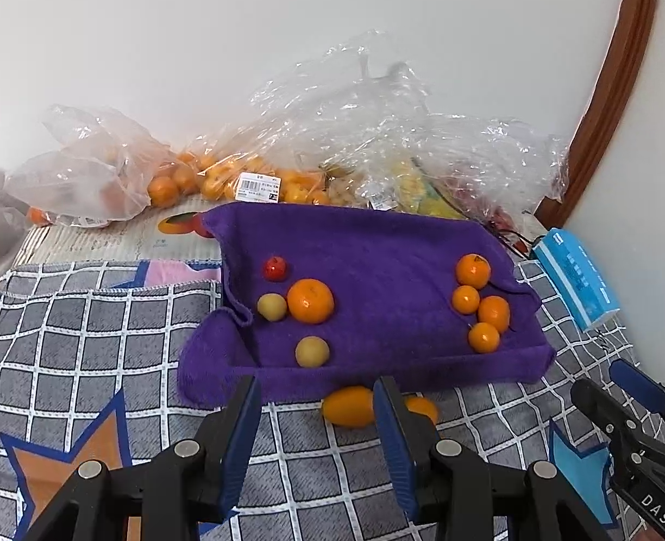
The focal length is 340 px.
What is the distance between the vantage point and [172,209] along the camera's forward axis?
1.267 ft

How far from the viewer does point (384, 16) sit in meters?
0.35

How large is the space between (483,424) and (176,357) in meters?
0.28

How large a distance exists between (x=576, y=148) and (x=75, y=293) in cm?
88.6

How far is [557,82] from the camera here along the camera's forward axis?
0.45 metres

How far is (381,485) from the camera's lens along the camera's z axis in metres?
0.21

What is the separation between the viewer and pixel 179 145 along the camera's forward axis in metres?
0.42

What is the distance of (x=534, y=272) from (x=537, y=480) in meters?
0.46

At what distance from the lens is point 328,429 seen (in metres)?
0.24

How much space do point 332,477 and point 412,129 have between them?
0.41 metres

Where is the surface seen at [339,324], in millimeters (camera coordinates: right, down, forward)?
(7, 50, 307)

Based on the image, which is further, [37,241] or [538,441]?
[37,241]

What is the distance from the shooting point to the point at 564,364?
334 mm

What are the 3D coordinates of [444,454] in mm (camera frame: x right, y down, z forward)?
(29, 45, 72)

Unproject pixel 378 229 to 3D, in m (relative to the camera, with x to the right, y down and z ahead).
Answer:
(0.056, -0.050, 0.405)

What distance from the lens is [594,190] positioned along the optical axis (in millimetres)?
556

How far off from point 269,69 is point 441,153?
0.834 feet

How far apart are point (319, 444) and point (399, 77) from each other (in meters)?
0.47

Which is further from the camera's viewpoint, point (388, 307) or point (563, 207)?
point (563, 207)

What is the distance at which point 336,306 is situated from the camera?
32.1 cm

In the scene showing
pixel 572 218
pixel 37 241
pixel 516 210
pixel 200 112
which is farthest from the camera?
pixel 572 218

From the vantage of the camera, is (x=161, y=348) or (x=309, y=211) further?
(x=309, y=211)

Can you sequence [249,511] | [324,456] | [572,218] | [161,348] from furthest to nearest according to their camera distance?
[572,218]
[161,348]
[324,456]
[249,511]
